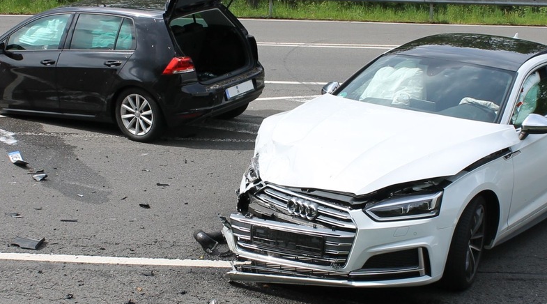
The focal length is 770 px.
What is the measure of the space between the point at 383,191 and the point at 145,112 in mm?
4661

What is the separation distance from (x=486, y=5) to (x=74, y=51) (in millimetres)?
14136

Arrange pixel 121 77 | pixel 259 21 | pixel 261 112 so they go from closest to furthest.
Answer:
1. pixel 121 77
2. pixel 261 112
3. pixel 259 21

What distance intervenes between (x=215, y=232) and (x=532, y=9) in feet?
62.5

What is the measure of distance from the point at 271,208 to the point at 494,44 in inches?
118

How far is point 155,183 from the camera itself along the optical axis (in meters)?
7.45

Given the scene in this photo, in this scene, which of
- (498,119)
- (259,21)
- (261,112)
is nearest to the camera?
(498,119)

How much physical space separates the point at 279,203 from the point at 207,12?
15.6 ft

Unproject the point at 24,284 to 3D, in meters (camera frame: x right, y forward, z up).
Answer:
(-1.66, 5.27, -0.88)

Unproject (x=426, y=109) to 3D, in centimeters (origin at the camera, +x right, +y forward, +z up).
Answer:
(119, 598, 33)

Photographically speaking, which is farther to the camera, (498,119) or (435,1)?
(435,1)

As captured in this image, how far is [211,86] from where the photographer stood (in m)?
8.82

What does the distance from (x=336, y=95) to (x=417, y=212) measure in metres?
2.09

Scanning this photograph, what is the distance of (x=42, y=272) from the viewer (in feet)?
17.9

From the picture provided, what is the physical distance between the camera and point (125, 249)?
5836mm

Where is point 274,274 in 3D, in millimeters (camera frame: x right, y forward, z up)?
(10, 4938, -776)

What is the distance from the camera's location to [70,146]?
8.74 m

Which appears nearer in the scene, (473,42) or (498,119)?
(498,119)

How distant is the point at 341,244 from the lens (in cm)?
472

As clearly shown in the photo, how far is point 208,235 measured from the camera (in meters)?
5.89

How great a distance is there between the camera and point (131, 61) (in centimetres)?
875

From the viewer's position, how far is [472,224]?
5.07 metres

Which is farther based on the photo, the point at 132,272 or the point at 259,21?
the point at 259,21
